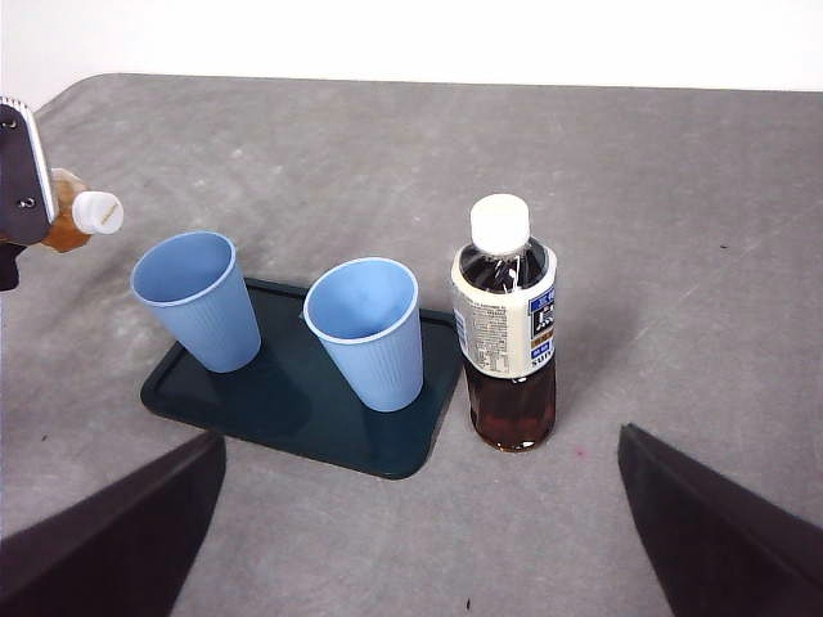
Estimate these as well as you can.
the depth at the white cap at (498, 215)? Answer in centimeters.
30.1 centimeters from the camera.
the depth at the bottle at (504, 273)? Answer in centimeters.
31.3 centimeters from the camera.
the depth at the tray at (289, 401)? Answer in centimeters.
48.5 centimeters from the camera.
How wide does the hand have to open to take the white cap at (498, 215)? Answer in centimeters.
Around 3.0 centimeters, I'd say.
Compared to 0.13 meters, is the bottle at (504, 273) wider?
No
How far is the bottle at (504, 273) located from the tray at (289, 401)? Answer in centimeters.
Estimated: 25.1 centimeters.
